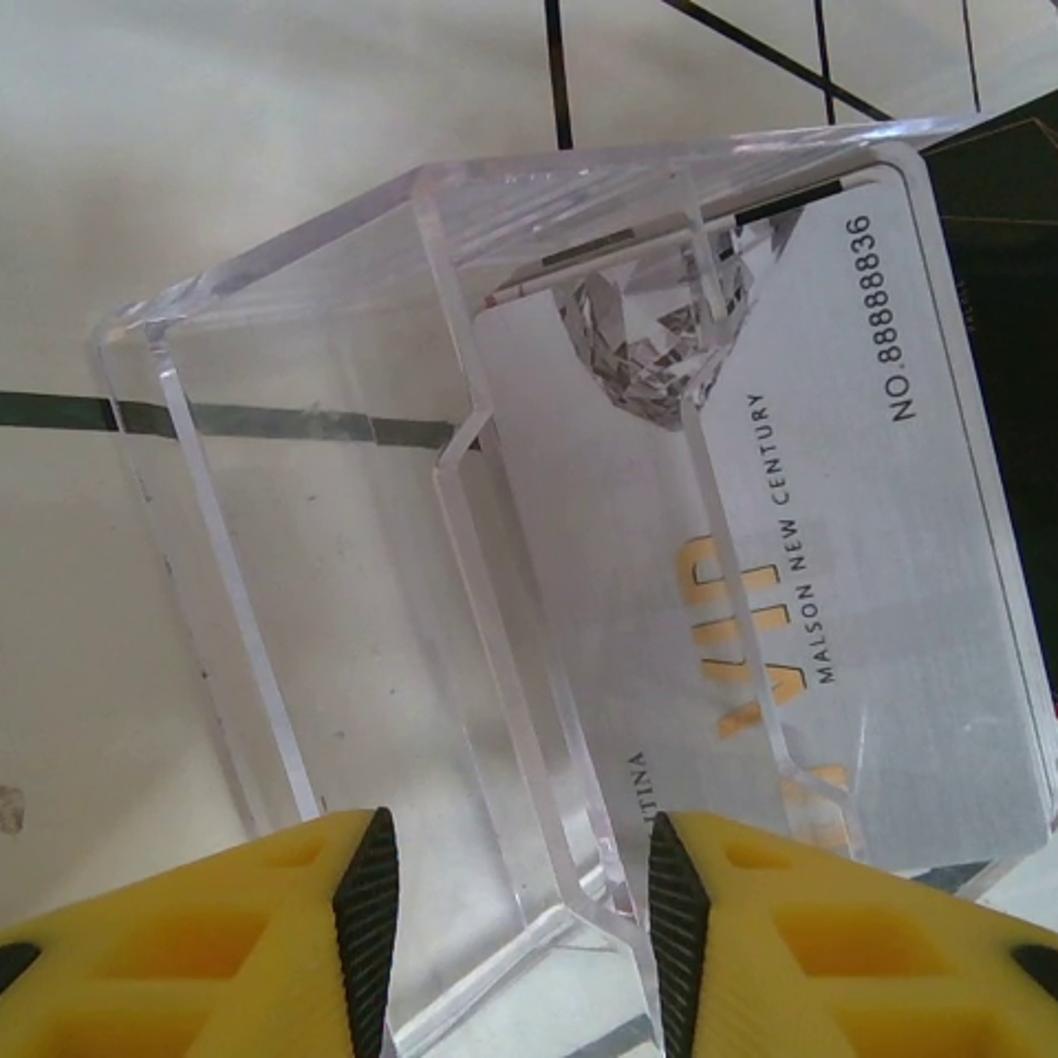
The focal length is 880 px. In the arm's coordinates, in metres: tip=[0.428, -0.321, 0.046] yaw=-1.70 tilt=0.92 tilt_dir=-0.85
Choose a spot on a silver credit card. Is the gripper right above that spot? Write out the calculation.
Silver credit card: at (801, 552)
Where the gripper would land: (353, 816)
Error right in the image ≈ 0.033 m
Error up in the image ≈ 0.034 m
Image right, in the arm's axes = (cos(yaw), sin(yaw)) = (cos(-1.70), sin(-1.70)) = (-0.129, -0.992)
Image up, in the arm's axes = (-sin(yaw), cos(yaw)) = (0.992, -0.129)
Move = error right × image right + error up × image up = 0.033 × (-0.129, -0.992) + 0.034 × (0.992, -0.129) = (0.029, -0.037) m
Goal = tip + move = (0.428, -0.321) + (0.029, -0.037) = (0.457, -0.358) m
Length of the move = √(0.029² + (-0.037)²) = 0.047 m
Lined up (within 0.02 m)? 0.047 ≥ 0.02, so no
